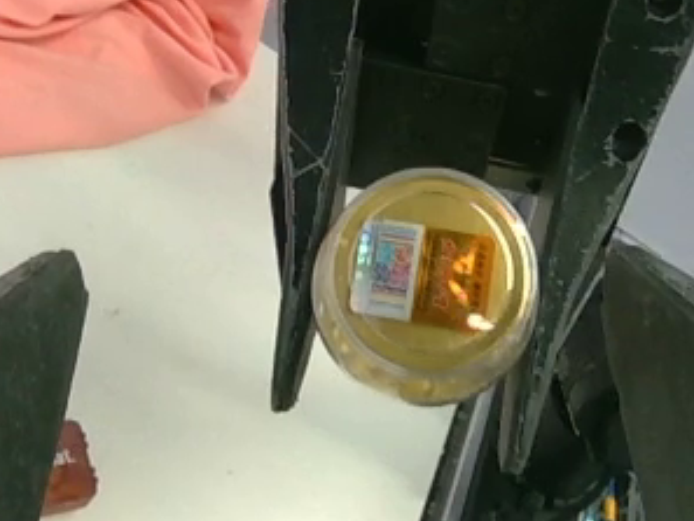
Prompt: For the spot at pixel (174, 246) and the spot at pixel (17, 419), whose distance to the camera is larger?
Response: spot at pixel (174, 246)

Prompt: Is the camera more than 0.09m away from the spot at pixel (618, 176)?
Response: yes

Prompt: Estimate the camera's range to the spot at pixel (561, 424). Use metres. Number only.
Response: 0.527

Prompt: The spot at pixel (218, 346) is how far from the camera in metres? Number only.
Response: 0.536

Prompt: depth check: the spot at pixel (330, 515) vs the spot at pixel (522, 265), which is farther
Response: spot at pixel (330, 515)

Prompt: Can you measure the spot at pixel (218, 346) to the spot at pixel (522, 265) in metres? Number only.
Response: 0.379

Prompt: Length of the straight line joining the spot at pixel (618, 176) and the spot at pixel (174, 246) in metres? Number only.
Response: 0.395

